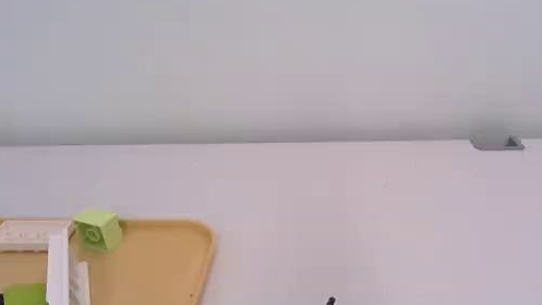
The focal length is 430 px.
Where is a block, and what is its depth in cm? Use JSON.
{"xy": [99, 232], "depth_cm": 37.5}
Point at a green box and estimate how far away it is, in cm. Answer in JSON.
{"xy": [22, 297], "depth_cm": 29.7}
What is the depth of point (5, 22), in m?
0.501
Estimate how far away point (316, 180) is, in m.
0.490
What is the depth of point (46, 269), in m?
0.363
